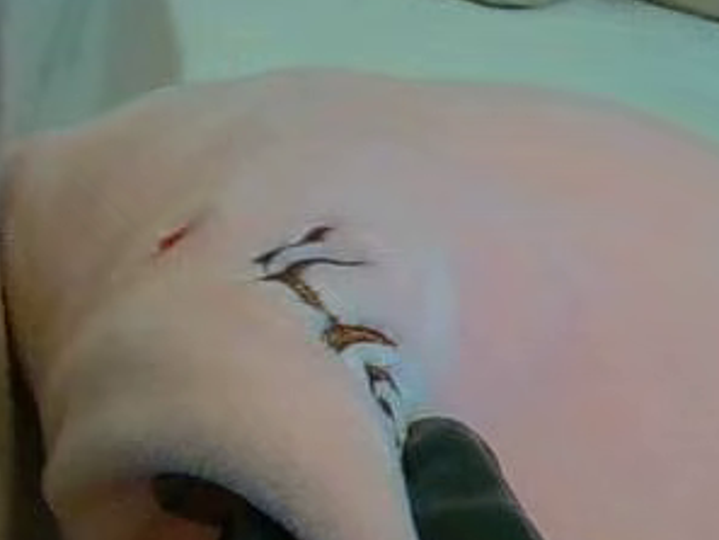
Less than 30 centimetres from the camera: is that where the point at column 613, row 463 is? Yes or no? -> Yes.
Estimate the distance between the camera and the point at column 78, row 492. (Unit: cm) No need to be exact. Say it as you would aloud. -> Nine centimetres.
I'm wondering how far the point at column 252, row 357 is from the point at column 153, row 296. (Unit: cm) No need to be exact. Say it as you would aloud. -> Two centimetres.
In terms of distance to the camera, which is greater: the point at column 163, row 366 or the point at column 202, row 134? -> The point at column 202, row 134.
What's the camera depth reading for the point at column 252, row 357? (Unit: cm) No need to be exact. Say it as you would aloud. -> Eight centimetres.
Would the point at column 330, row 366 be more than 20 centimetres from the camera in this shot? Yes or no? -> No.
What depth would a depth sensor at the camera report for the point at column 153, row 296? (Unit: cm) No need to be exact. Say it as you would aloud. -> Ten centimetres.
